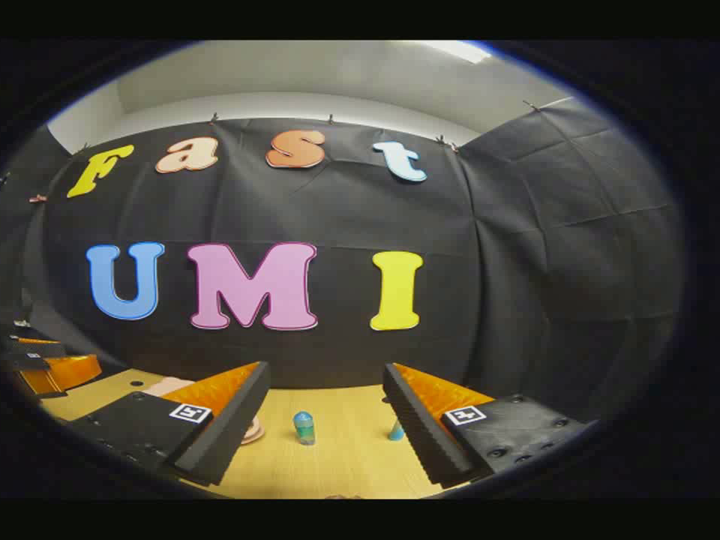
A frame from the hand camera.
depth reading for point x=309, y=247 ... 591 mm.
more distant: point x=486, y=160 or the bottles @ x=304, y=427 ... Point x=486, y=160.
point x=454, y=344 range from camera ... 754 mm.
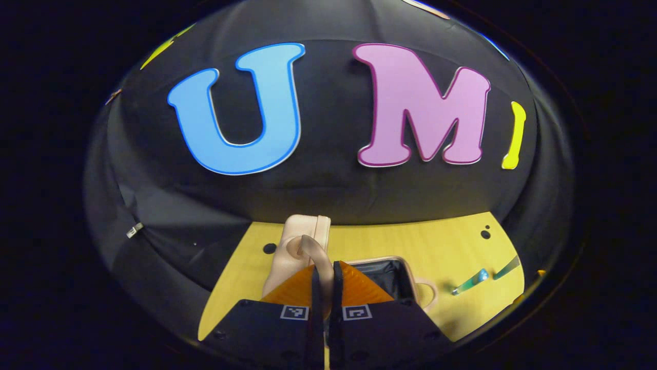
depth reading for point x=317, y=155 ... 337 mm.
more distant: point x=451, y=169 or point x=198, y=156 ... Point x=451, y=169.
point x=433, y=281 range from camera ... 356 mm.
